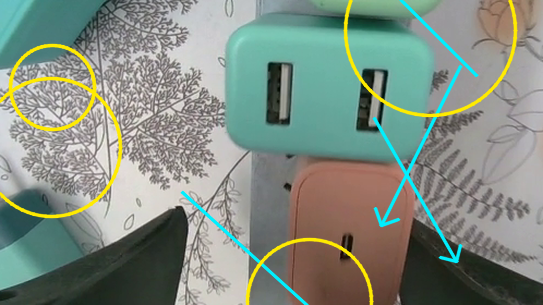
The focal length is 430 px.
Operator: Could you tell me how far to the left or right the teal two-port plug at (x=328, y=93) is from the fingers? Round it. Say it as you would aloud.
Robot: Right by one centimetre.
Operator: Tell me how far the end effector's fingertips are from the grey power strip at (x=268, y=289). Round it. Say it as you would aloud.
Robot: Three centimetres.
